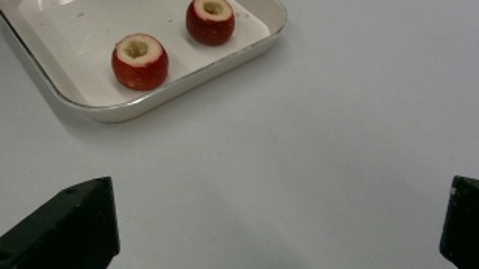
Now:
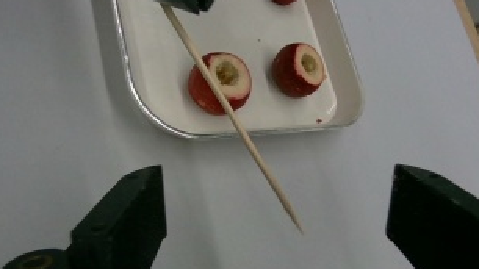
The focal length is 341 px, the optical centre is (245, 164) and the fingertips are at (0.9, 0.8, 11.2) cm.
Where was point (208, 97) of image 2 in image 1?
[130, 73]
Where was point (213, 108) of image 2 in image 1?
[141, 81]
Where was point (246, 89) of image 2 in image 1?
[159, 52]
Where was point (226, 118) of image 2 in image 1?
[162, 86]
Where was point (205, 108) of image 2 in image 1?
[138, 87]
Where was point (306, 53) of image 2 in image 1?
[205, 2]
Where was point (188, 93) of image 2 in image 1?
[118, 83]
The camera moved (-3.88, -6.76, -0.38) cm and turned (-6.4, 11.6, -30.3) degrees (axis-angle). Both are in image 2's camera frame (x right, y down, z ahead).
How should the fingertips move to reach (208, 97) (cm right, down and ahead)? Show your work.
In image 1: (130, 73)
Lens distortion: small
With the camera's turn undone = (130, 73) rotated by (6.4, -11.6, 30.3) degrees = (125, -48)
Disparity in y = -48 - 97 = -145 px
Pixels from centre = -48 - 164 = -212 px
Depth = (focal length × move down - pixels from centre × move ahead) / disparity = (341 × (-6.76) - (-212) × (-0.38)) / (-145) = (-2305.16 - 80.56) / (-145) = -2385.72 / (-145) = 16.5 cm
Right of the camera = (x - centre x) × depth / focal length = (208 - 245) × 16.5 / 341 = -1.8 cm
Down from the camera = (y - centre y) × depth / focal length = (97 - 164) × 16.5 / 341 = -3.2 cm
Offset = (right, down, depth) - fingertips = (-1.8, -3.2, 16.5) - (0.9, 0.8, 11.2) = (-2.7, -4.0, 5.3) cm
Between the fingers? no
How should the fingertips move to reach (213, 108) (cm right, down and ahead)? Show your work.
In image 1: (141, 81)
Lens distortion: small
With the camera's turn undone = (141, 81) rotated by (6.4, -11.6, 30.3) degrees = (132, -33)
Disparity in y = -33 - 108 = -141 px
Pixels from centre = -33 - 164 = -197 px
Depth = (focal length × move down - pixels from centre × move ahead) / disparity = (341 × (-6.76) - (-197) × (-0.38)) / (-141) = (-2305.16 - 74.86) / (-141) = -2380.02 / (-141) = 16.9 cm
Right of the camera = (x - centre x) × depth / focal length = (213 - 245) × 16.9 / 341 = -1.6 cm
Down from the camera = (y - centre y) × depth / focal length = (108 - 164) × 16.9 / 341 = -2.8 cm
Offset = (right, down, depth) - fingertips = (-1.6, -2.8, 16.9) - (0.9, 0.8, 11.2) = (-2.5, -3.6, 5.7) cm
Between the fingers? no
